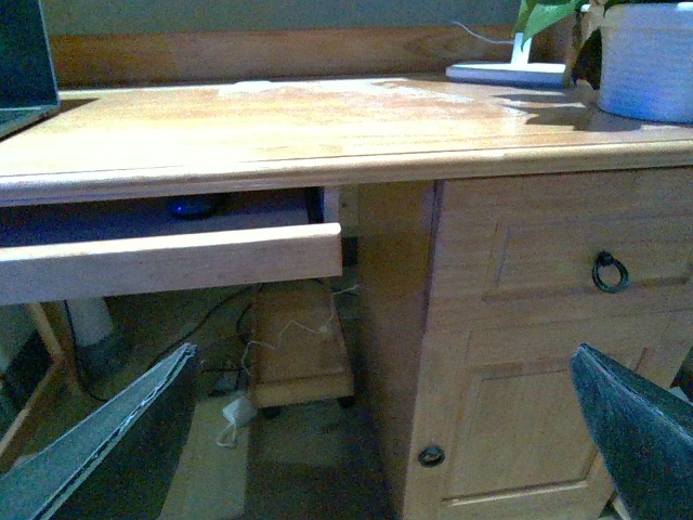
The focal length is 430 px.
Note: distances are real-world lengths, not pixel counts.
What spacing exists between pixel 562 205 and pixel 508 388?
0.277 metres

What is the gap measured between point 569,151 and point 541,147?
26mm

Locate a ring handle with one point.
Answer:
(610, 272)

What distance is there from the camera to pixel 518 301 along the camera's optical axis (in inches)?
19.94

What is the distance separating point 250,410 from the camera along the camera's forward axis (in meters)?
1.169

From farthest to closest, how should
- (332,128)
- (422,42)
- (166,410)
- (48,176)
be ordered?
(422,42)
(332,128)
(48,176)
(166,410)

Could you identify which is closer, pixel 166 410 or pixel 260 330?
pixel 166 410

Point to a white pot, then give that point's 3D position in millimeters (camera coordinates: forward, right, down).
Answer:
(646, 61), at (475, 333, -227)

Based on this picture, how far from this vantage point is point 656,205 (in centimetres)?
46.0

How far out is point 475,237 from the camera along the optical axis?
0.449m

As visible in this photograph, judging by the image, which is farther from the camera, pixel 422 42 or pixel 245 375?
pixel 245 375

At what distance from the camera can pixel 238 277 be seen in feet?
1.147

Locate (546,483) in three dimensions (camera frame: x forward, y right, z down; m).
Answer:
(0.735, 0.343, 0.376)

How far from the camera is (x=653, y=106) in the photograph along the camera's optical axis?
49.1 cm

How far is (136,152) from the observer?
0.405m

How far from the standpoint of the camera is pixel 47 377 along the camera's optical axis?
3.939 ft

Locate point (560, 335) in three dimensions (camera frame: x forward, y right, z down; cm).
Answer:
(54.8, 27.3, 9.0)

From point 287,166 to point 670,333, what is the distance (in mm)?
558

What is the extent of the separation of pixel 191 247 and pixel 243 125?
22.4 centimetres
